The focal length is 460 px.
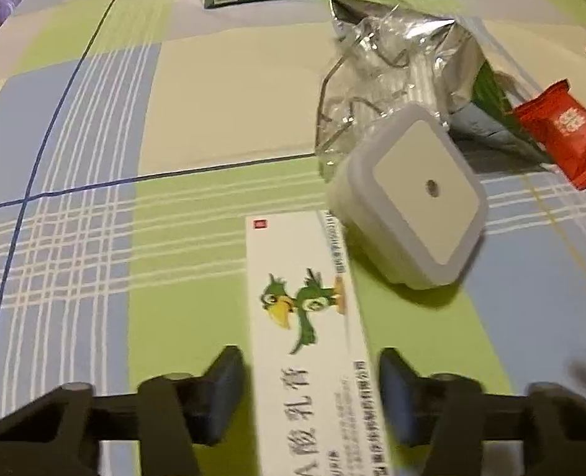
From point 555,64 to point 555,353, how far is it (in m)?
0.284

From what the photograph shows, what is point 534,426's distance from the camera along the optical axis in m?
0.074

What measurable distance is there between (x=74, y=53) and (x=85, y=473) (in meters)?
0.391

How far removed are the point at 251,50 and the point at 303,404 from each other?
0.284 meters

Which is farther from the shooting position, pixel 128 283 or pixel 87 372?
pixel 128 283

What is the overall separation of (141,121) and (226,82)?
0.066m

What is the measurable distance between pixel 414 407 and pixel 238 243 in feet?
0.427

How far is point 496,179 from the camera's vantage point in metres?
0.242

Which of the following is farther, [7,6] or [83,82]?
[7,6]

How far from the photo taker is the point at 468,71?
232mm

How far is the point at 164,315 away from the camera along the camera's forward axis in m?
0.192

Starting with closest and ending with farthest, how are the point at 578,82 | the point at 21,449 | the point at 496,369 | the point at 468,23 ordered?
the point at 21,449 → the point at 496,369 → the point at 578,82 → the point at 468,23

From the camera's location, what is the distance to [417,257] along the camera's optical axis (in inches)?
6.71

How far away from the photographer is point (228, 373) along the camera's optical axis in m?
0.127

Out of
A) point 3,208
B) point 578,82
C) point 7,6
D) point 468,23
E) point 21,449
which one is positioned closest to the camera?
point 21,449

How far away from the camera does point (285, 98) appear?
0.962ft

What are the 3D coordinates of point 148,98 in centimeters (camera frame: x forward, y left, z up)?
(30.1, 10.0, 9.6)

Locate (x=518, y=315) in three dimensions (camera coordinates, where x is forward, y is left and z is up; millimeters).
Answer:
(185, -98, -34)

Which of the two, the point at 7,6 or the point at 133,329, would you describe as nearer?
the point at 133,329

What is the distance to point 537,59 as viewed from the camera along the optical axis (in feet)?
1.110

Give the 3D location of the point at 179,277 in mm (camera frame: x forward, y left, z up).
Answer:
(205, 51, -17)

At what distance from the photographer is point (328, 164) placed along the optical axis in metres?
0.245

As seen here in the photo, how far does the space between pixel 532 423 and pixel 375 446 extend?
0.062 meters
